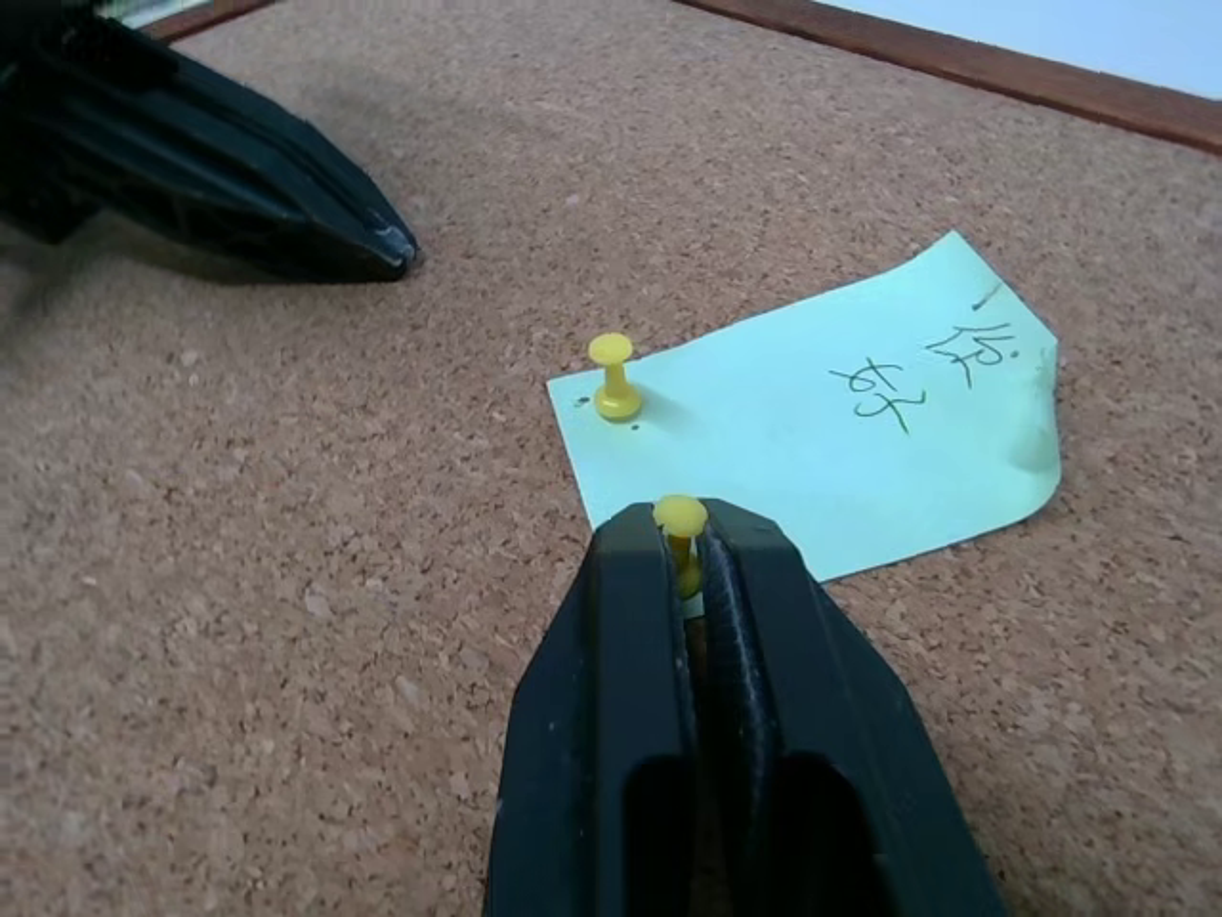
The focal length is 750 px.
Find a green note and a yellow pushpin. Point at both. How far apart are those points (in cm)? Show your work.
Green note: at (875, 415), depth: about 11.7 cm
Yellow pushpin: at (617, 400), depth: about 12.0 cm
Gap across the image: about 4.0 cm
Depth gap = 12.0 - 11.7 = 0.3 cm
Distance = sqrt(gap across the image^2 + depth gap^2) = sqrt(4.0^2 + 0.3^2) = 4.0 cm
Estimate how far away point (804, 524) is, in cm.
10.6
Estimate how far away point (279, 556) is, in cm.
11.0
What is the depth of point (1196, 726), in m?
0.084
